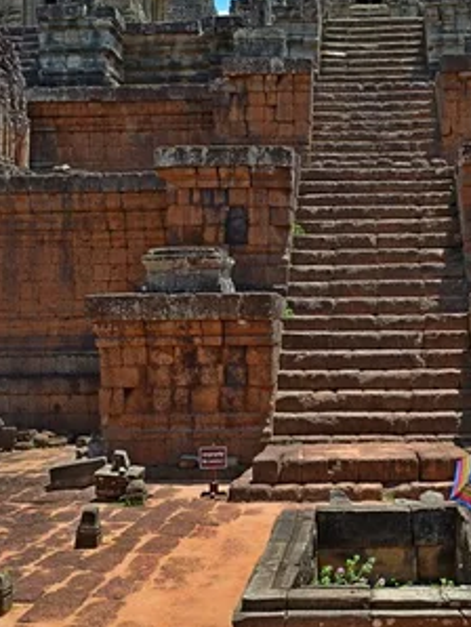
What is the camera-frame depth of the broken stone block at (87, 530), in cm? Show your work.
Edge pixels: (89, 505), (86, 549)
Real size across the line of sight ~ 29.1 cm
Apparent size = sqrt((89 - 86)**2 + (549 - 505)**2) = 44 px
Focal length ~ 940 px
Depth = focal length * real size / apparent size = 940 * 29.1 / 44 = 621.7 cm
